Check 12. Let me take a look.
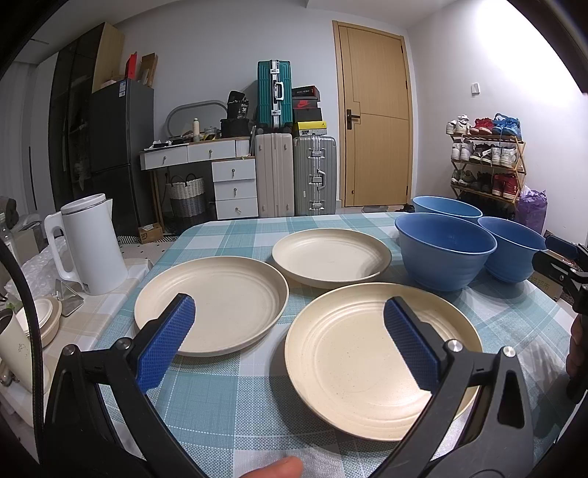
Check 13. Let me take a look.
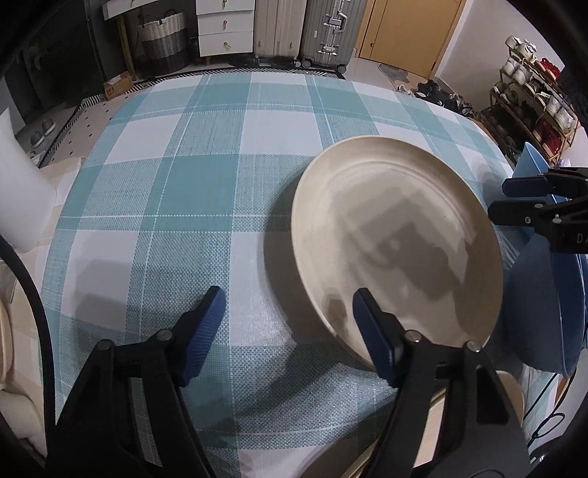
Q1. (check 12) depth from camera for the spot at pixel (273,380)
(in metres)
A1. The camera sees the spot at pixel (273,380) at a depth of 0.19 m.

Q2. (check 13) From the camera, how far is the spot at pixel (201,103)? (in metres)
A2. The z-distance from the camera to the spot at pixel (201,103) is 0.24 m.

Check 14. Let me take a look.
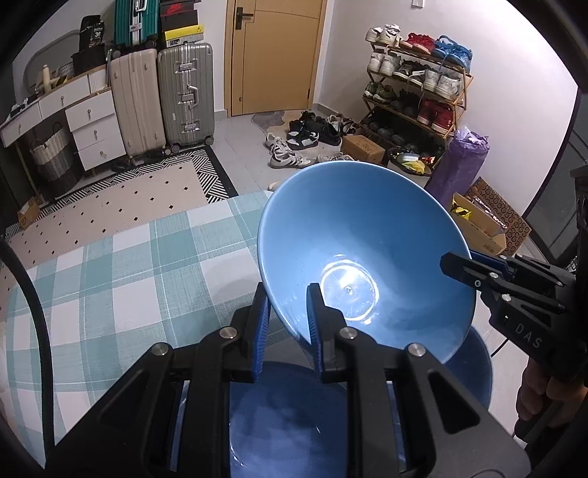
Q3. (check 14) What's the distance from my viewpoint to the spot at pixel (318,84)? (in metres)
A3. The scene depth at the spot at pixel (318,84) is 2.45 m.

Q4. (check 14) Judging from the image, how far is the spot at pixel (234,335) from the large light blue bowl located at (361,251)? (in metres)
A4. The distance from the spot at pixel (234,335) to the large light blue bowl located at (361,251) is 0.17 m.

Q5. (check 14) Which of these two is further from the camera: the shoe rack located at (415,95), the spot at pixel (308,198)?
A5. Seen from the camera, of the shoe rack located at (415,95) and the spot at pixel (308,198) the further one is the shoe rack located at (415,95).

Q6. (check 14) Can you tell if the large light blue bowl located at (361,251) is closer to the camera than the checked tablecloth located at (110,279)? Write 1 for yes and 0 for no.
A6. 1

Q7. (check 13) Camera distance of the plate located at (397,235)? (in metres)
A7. From where the picture was taken, the plate located at (397,235) is about 0.17 m away.

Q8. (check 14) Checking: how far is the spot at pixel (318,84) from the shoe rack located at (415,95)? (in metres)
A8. distance from the spot at pixel (318,84) to the shoe rack located at (415,95) is roughly 1.52 m

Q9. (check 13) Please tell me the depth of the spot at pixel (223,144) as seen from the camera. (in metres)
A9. The depth of the spot at pixel (223,144) is 0.21 m.

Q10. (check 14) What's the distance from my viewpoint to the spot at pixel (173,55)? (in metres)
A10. The spot at pixel (173,55) sits 1.07 m from the camera.

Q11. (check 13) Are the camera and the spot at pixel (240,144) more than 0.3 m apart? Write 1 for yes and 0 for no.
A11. 0

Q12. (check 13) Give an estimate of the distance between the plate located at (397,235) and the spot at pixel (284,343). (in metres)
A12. A straight line from the plate located at (397,235) to the spot at pixel (284,343) would be 0.12 m long.

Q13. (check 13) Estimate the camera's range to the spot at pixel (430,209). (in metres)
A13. Looking through the camera, the spot at pixel (430,209) is about 0.19 m away.

